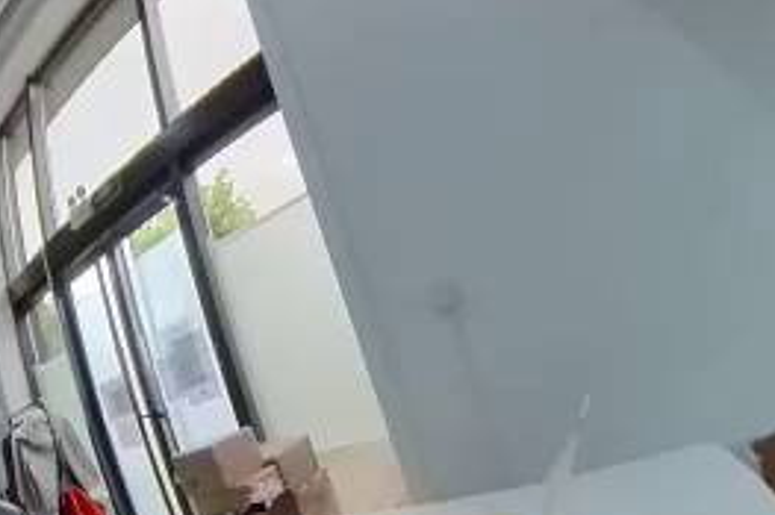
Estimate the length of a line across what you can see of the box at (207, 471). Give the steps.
Real size ≈ 31.2 cm
Edges: (180, 483), (256, 451)
Apparent size = √((256 - 180)² + (483 - 451)²) = 82 px
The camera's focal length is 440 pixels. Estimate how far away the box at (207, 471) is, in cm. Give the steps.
Depth = focal length · real size / apparent size = 440 · 31.2 / 82 = 167.4 cm
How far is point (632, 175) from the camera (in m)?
1.25
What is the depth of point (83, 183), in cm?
299.6
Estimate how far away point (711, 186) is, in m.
1.14
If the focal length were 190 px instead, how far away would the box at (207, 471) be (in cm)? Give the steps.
Depth = focal length · real size / apparent size = 190 · 31.2 / 82 = 72.3 cm
